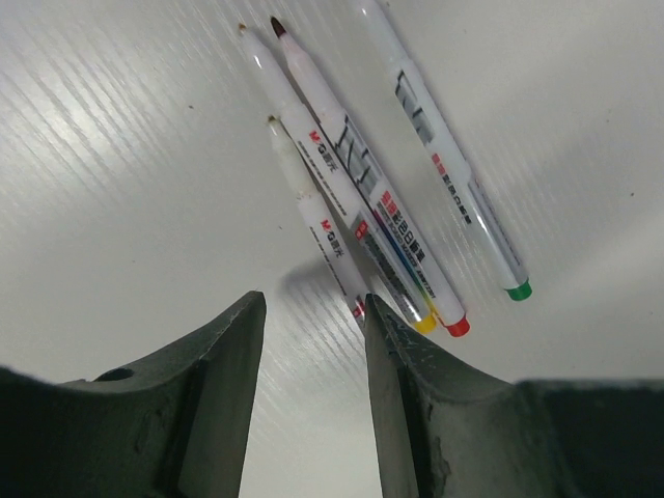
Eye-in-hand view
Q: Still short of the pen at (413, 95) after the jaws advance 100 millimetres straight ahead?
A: no
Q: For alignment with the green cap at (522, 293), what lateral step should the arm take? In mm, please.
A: right: 74
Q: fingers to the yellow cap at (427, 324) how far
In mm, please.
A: 43
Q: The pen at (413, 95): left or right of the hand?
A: right
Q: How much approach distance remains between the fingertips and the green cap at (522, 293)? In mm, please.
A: 9
